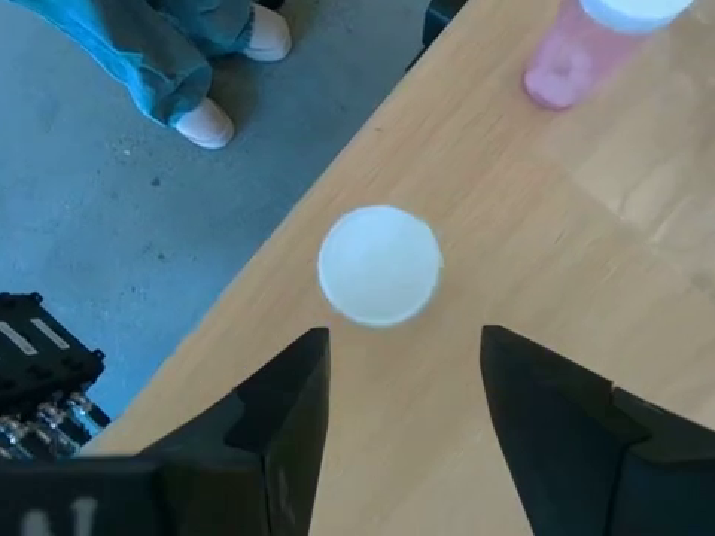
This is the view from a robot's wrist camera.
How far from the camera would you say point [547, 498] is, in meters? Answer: Looks like 0.08 meters.
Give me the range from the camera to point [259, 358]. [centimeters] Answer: The camera is 16 centimeters from point [259, 358].
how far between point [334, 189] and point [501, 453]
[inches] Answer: Looks like 4 inches.
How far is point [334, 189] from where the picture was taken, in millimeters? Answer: 164 millimeters or so.
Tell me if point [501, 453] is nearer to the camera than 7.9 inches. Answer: Yes.
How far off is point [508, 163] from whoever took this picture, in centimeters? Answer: It's 16 centimeters away.
